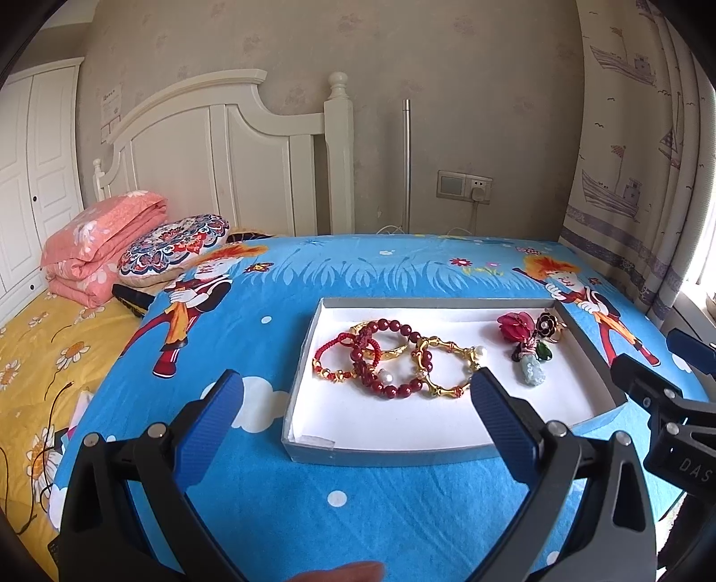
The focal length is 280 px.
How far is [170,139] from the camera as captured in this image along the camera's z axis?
782 mm

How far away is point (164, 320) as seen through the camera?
0.991ft

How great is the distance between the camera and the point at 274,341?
0.276m

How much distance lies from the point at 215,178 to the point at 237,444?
959 millimetres

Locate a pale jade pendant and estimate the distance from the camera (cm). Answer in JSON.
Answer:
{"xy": [533, 372], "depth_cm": 20.8}

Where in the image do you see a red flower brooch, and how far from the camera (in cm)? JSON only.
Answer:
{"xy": [515, 325], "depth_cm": 25.1}

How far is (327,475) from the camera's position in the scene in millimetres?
158

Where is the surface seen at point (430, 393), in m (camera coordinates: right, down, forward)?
(0.061, 0.081, 0.212)

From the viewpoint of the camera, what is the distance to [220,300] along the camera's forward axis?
0.340 meters

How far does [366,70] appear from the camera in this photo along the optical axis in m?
0.623

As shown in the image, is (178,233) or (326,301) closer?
(326,301)

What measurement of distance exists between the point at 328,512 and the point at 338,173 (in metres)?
0.793

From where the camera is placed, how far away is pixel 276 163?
78.8 cm

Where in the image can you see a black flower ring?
(548, 325)

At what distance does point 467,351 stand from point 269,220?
0.832 m

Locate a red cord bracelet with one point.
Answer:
(331, 358)

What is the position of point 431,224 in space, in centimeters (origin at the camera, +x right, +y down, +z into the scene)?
(23.6, -22.6, 84.0)

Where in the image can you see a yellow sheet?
(27,349)

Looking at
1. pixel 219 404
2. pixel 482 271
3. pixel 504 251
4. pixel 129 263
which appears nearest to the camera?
pixel 219 404

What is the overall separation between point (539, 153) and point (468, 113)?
0.849 ft

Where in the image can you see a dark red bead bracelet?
(394,354)

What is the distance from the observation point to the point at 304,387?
0.686ft

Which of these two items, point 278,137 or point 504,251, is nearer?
point 504,251
